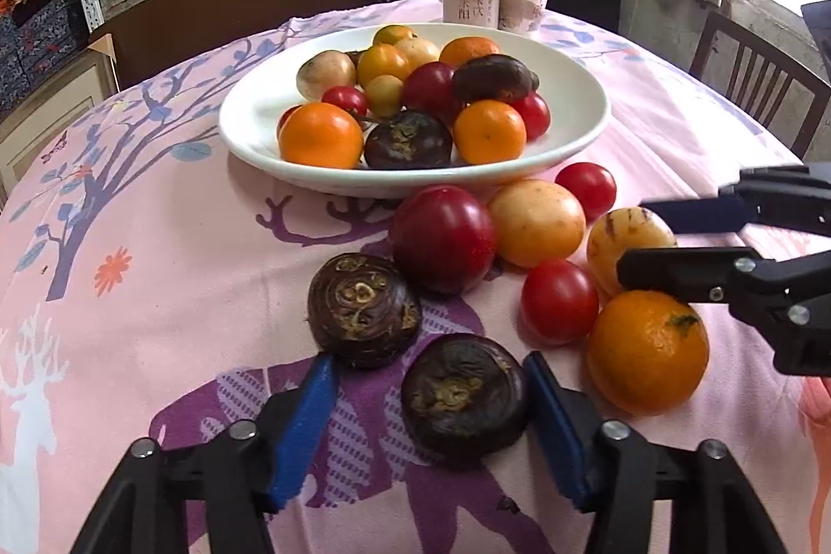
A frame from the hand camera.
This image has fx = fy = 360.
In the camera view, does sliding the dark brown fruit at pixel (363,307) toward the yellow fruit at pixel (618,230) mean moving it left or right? right
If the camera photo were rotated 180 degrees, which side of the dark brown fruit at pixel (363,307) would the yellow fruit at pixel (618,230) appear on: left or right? left
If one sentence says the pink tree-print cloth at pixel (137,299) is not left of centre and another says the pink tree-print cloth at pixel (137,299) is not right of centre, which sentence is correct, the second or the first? the second
